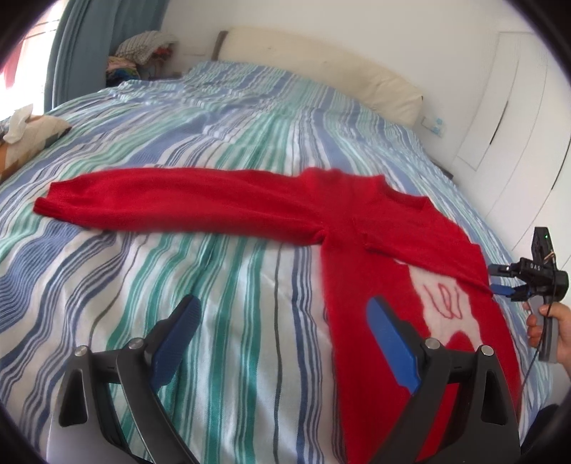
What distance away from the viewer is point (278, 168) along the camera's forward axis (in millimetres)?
312

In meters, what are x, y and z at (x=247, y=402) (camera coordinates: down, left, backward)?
(0.090, 0.018, -0.093)

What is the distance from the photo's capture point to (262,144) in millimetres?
390

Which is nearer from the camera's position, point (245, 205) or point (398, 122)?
point (245, 205)

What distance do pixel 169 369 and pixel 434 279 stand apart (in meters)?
0.278

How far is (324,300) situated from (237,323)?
71 mm

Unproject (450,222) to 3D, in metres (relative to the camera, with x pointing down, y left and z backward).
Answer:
(-0.028, -0.349, -0.356)

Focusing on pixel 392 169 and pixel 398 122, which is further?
pixel 398 122

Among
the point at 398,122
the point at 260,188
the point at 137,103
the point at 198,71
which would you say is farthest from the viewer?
the point at 398,122

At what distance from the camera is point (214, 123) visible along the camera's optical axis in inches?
16.49

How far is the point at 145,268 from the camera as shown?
5.36 inches

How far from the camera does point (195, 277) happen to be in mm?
145

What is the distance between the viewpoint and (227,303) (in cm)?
13.8

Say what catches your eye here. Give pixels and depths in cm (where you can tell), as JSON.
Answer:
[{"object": "patterned pillow", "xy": [29, 136]}, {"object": "striped bedspread", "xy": [214, 118], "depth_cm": 44.8}, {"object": "red sweater", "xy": [360, 232], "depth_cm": 24.3}, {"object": "cream headboard cushion", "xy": [321, 71], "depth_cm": 120.1}]

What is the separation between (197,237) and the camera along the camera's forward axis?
0.569 ft

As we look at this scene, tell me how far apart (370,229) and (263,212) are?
0.134m

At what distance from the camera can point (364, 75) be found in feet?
3.883

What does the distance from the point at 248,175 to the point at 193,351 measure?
0.202 m
